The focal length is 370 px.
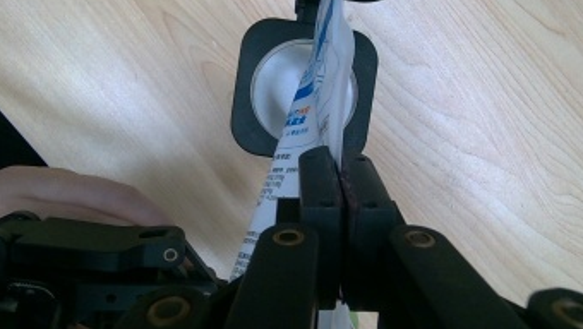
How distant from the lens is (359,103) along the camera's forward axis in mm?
196

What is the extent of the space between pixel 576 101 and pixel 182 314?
33.0cm

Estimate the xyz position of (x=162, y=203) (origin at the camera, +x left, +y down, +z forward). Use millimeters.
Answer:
(97, 29, 281)

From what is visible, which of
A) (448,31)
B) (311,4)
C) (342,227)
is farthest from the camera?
(448,31)

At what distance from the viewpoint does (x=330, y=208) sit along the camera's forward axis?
80 mm

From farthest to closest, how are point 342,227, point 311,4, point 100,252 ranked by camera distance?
1. point 311,4
2. point 100,252
3. point 342,227

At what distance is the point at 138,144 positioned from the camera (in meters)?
0.279

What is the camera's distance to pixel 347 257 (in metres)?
0.082

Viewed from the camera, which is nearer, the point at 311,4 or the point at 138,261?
the point at 138,261

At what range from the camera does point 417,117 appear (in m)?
0.278

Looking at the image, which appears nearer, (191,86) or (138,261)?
(138,261)

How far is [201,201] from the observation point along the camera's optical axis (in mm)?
281

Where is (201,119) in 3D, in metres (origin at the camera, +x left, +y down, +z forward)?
(0.066, -0.034, 0.278)

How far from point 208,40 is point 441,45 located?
173mm

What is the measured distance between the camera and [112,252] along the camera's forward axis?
124 millimetres

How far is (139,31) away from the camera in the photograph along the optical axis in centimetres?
27.5

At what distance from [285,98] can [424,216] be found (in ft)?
0.500

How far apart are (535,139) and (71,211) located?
0.308 m

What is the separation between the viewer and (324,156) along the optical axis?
11.0 cm

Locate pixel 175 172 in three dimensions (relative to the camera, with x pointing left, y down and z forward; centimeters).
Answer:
(8.6, 0.6, 28.0)

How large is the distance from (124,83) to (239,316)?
0.865 ft

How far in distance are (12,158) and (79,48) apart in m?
0.107
